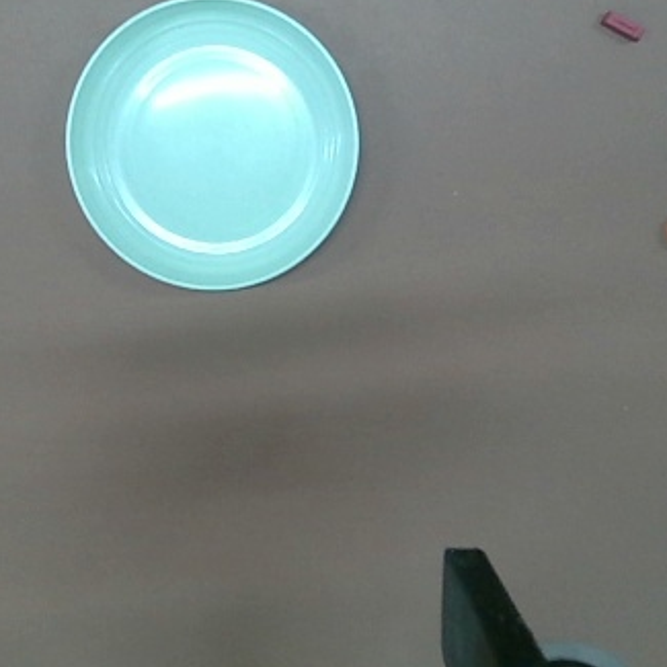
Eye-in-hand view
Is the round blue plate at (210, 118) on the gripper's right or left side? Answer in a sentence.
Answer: Relative to my fingers, the round blue plate at (210, 118) is on my left.
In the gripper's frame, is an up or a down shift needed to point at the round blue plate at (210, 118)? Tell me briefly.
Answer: Shift up.
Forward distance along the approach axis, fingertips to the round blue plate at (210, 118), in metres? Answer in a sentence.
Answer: The approach-axis offset between the TCP and the round blue plate at (210, 118) is 0.400 m.
